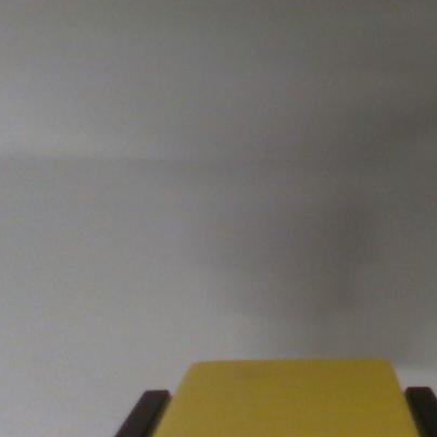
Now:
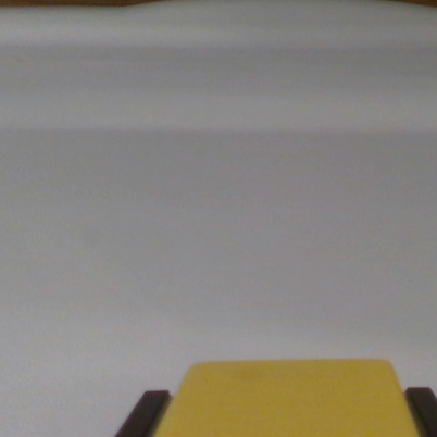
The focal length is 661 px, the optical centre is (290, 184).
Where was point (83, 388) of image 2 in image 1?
out of view
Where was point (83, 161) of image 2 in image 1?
out of view
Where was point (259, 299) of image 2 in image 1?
out of view
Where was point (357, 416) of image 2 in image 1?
moved
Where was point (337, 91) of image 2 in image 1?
[377, 68]
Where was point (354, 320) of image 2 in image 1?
out of view
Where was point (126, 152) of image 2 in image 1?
out of view
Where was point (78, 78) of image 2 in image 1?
out of view
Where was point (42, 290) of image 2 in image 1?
out of view
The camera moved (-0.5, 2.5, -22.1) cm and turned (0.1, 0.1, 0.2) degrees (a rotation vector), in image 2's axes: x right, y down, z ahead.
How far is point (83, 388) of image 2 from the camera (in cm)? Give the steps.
Same point in image 1: out of view, so can't triangulate
Depth by eye: about 42.8 cm
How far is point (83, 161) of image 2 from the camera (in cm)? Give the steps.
Same point in image 1: out of view, so can't triangulate
Depth by eye: about 41.8 cm
